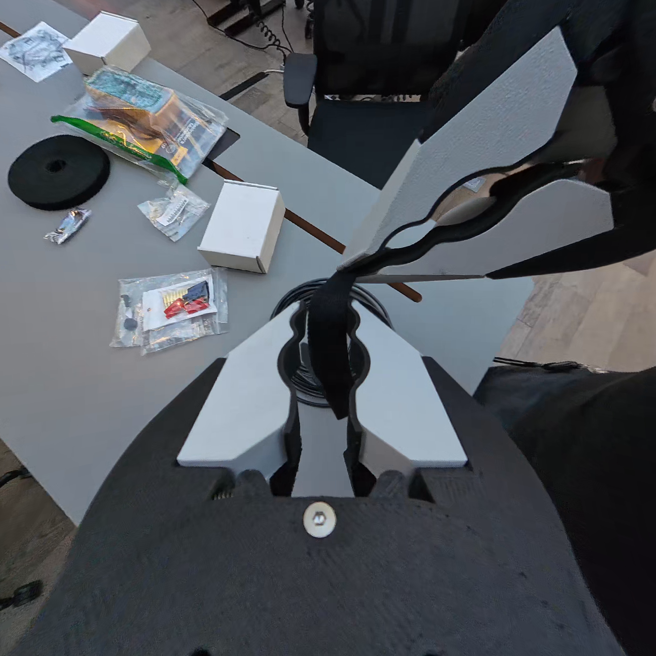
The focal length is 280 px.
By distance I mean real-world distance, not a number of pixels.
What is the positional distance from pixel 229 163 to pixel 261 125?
133 millimetres

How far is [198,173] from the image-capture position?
592 millimetres

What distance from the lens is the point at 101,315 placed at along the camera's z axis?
0.484m

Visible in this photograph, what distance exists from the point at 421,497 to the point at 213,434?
0.169 feet

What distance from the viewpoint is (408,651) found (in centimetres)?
3.7

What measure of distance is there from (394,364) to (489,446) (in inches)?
1.35

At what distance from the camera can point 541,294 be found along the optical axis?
1.328 m

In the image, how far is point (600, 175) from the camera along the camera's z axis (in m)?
0.097

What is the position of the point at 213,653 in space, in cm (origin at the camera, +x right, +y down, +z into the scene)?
(-1.5, 4.4, 3.7)

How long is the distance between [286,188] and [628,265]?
1777 millimetres

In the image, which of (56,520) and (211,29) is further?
(211,29)

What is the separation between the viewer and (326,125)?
0.975m

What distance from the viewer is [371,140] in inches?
37.69

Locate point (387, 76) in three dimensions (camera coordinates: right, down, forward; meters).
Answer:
(0.212, -0.886, 0.971)

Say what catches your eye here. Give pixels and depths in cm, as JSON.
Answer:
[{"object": "white carton", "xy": [243, 227], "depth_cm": 48.5}, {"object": "black strap", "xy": [330, 355], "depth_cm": 13.3}, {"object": "smooth grey table", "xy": [71, 355], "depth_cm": 46.0}, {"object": "black tape roll", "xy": [58, 174], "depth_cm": 56.3}]

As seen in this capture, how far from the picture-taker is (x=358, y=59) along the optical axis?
3.034 ft

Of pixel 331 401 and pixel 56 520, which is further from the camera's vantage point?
pixel 56 520

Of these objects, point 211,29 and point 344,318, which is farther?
point 211,29
